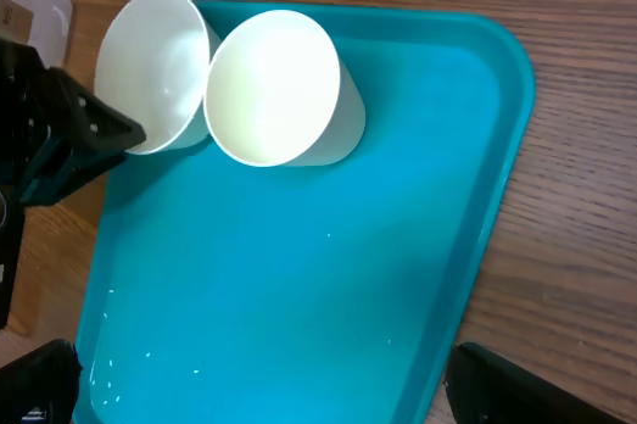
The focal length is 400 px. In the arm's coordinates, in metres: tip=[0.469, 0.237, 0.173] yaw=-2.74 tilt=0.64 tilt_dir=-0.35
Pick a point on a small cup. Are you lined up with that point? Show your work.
Small cup: at (283, 102)
Where the gripper would land if lowered vertically: (395, 272)
Gap right in the image ~ -0.040 m
Gap up in the image ~ 0.090 m
Image right, in the arm's axes = (cos(yaw), sin(yaw)) = (cos(-2.74), sin(-2.74)) = (-0.920, -0.391)
Image up, in the arm's axes = (-sin(yaw), cos(yaw)) = (0.391, -0.920)
Move = gap right * image right + gap up * image up = -0.040 * (-0.920, -0.391) + 0.090 * (0.391, -0.920) = (0.072, -0.067) m
Goal = tip + move = (0.469, 0.237) + (0.072, -0.067) = (0.541, 0.170) m
Distance to move = sqrt(0.072**2 + (-0.067)**2) = 0.098 m
Lined up (within 0.02 m)? 0.098 >= 0.02, so no
